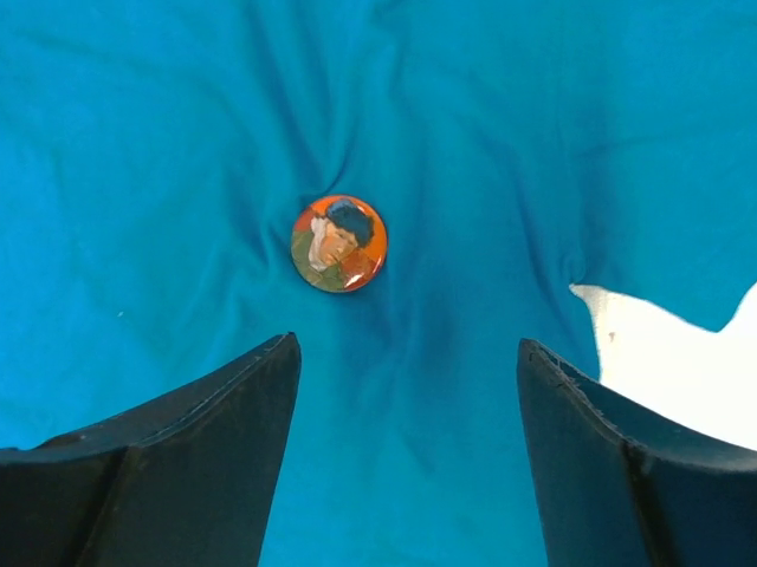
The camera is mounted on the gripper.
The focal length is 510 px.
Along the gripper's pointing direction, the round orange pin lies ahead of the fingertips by 0.08 metres.
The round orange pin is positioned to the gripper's left.
